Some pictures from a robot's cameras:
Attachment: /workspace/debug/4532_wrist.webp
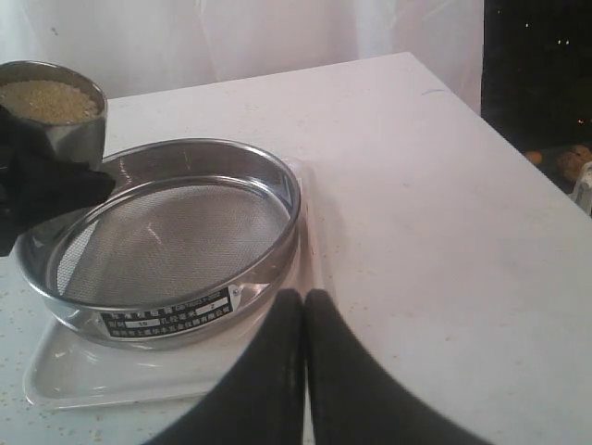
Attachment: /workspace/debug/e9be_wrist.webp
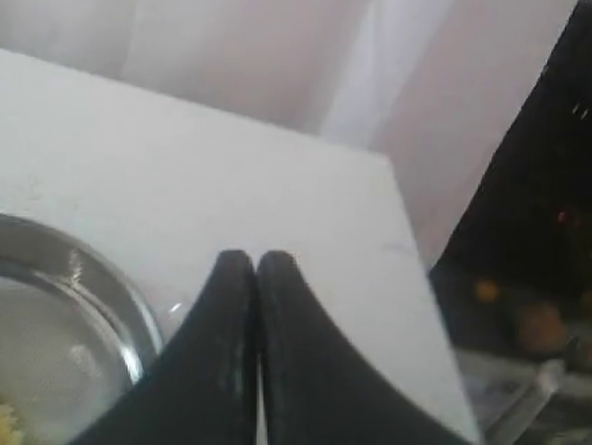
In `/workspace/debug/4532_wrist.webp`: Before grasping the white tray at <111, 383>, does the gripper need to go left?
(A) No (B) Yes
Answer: (B)
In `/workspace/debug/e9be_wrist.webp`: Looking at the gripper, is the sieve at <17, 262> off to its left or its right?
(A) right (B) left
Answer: (B)
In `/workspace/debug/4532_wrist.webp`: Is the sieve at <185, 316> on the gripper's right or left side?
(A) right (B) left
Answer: (B)
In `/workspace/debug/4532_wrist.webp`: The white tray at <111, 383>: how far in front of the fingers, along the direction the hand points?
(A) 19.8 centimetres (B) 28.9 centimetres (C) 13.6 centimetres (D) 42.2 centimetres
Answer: (C)
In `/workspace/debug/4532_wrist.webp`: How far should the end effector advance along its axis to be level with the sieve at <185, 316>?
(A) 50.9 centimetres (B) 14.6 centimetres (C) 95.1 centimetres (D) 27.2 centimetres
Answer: (B)
